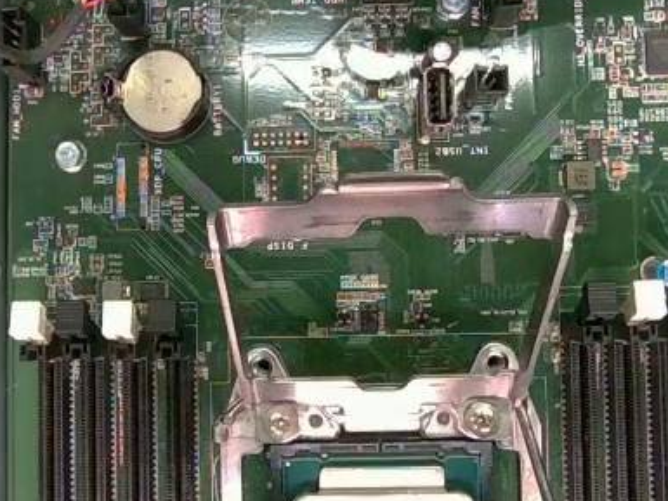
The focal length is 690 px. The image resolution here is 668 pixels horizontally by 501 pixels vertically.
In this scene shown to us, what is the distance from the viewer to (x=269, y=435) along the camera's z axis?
0.513 feet

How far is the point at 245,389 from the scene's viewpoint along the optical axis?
15.6 centimetres

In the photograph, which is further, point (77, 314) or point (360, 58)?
point (360, 58)

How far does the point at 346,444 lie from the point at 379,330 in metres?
0.028

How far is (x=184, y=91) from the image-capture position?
0.537 feet

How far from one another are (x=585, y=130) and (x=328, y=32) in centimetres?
6.7

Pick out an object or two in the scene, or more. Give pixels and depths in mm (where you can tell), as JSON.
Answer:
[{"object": "cpu cover", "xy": [292, 205]}, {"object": "motherboard", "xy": [292, 66], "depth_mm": 170}]

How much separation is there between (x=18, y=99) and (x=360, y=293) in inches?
3.84

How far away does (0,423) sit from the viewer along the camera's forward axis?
0.527 ft

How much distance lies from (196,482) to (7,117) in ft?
0.332

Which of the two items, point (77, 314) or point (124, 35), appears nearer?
point (77, 314)

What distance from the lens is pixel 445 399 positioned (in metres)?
0.157

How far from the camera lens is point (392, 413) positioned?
157 mm

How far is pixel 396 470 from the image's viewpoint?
0.154m

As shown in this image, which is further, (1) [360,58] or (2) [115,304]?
(1) [360,58]

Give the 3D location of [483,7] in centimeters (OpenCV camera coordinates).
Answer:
(3.6, -5.9, 17.0)

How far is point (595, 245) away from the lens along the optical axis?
16.5cm

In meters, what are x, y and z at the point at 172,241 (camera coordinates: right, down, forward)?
(-0.039, -0.002, 0.167)
